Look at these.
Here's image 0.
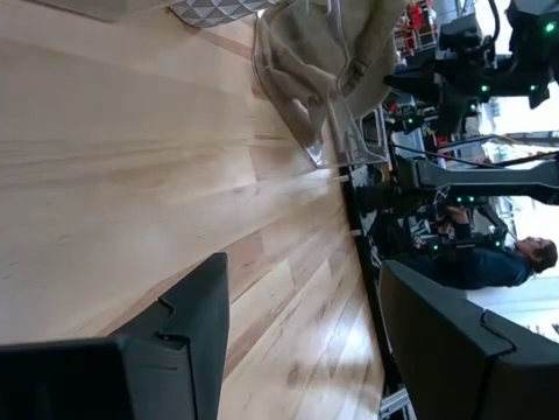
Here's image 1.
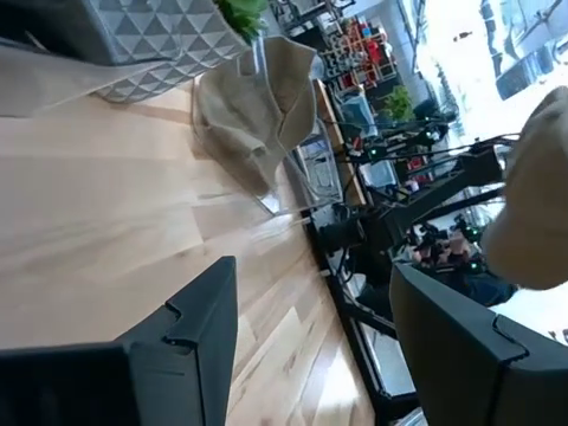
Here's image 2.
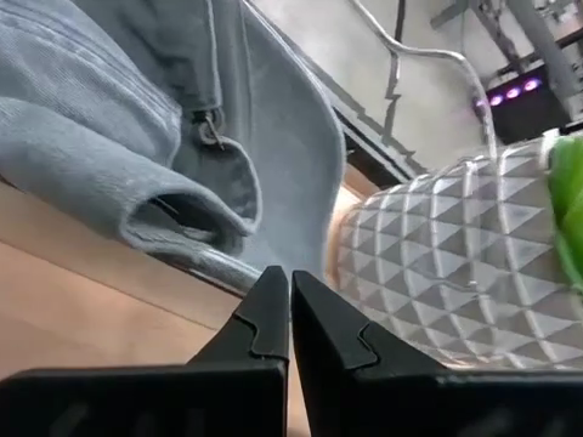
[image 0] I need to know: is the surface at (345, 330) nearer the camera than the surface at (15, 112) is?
No.
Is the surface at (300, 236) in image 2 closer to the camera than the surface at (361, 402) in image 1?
Yes.
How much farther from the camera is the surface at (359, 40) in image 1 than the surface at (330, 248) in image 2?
367.9 centimetres.
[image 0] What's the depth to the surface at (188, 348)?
Roughly 6.5 centimetres.
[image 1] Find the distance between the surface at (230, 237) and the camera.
Roughly 45.7 centimetres.
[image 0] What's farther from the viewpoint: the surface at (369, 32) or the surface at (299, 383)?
The surface at (369, 32).
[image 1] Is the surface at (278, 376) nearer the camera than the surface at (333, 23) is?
Yes.
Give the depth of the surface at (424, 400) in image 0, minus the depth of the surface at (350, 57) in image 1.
-388.0 centimetres.
